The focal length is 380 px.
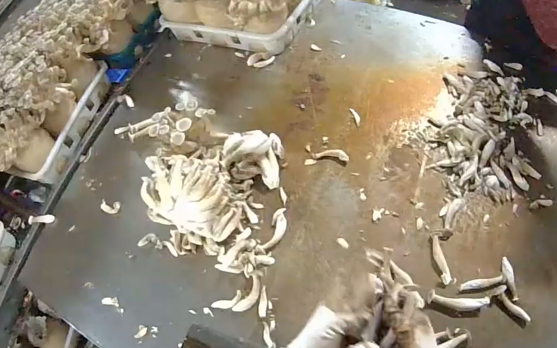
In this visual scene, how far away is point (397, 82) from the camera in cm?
88.1

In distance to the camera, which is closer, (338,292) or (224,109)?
(338,292)

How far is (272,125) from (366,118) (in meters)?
0.220

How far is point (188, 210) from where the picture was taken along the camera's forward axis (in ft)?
2.231

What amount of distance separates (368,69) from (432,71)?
172 millimetres

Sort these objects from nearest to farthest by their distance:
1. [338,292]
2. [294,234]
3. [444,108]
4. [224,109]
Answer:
[338,292]
[294,234]
[444,108]
[224,109]

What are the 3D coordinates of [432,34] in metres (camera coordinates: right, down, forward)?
(0.446, -0.412, 0.967)

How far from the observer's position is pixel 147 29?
1.120 m

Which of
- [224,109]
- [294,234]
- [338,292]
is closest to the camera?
[338,292]

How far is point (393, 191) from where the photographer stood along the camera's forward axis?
29.86 inches

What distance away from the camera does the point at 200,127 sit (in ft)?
2.772

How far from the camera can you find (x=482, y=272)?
2.109 ft

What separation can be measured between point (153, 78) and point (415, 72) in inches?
29.38

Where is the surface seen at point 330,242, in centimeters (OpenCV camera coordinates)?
(10.5, 13.4, 72.9)

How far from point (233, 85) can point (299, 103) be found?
196 millimetres

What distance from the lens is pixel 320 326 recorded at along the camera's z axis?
46.5 centimetres

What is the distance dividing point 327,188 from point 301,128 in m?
0.161

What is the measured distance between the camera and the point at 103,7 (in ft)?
3.109

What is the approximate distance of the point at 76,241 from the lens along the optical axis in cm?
81.8

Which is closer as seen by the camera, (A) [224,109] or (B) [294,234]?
(B) [294,234]

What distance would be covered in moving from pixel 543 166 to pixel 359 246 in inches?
18.93

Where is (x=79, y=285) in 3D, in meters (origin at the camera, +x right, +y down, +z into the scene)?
(-0.478, 0.257, 0.776)
